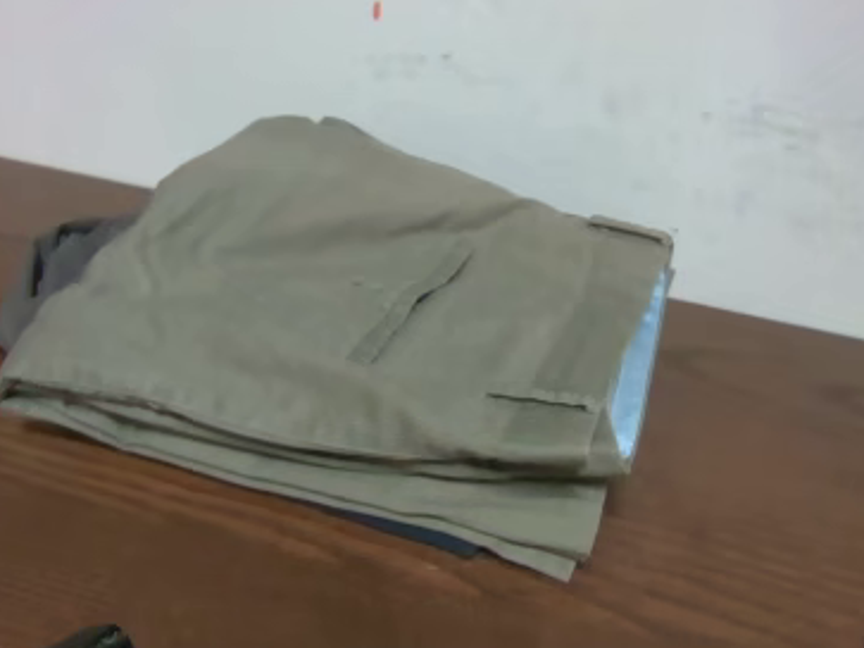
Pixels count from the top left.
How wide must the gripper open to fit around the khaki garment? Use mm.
That'd be about 260 mm.
